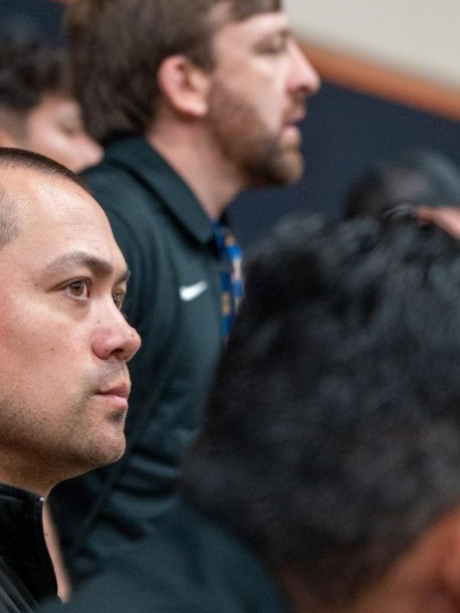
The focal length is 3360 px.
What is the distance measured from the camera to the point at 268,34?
478cm

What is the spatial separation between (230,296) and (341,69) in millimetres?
6073

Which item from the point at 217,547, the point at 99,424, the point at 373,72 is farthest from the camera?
the point at 373,72

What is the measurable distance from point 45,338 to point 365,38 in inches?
307

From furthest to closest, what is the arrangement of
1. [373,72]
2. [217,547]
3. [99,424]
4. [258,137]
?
[373,72]
[258,137]
[99,424]
[217,547]

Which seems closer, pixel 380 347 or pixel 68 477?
pixel 380 347

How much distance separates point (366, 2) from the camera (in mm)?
11052

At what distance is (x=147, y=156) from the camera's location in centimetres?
453

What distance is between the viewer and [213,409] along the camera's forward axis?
6.05 ft

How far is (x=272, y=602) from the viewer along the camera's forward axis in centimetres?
172

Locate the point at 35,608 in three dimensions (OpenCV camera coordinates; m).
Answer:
(-0.17, 0.26, 2.94)

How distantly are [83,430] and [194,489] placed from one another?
1435mm

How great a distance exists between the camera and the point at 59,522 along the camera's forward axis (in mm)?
4237

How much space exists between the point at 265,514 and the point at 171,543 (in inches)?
2.6

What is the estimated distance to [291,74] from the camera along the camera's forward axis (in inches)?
186

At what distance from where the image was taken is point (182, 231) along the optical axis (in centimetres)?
442

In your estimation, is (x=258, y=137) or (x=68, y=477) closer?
(x=68, y=477)

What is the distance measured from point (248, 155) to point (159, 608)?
9.83 feet

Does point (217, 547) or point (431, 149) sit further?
point (431, 149)

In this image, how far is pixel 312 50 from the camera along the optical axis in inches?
408

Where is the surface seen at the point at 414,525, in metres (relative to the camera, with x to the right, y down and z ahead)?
(0.09, 0.11, 1.72)

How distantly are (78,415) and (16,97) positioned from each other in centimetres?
219

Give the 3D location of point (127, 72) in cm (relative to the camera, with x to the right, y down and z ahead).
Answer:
(-14, -33, 473)
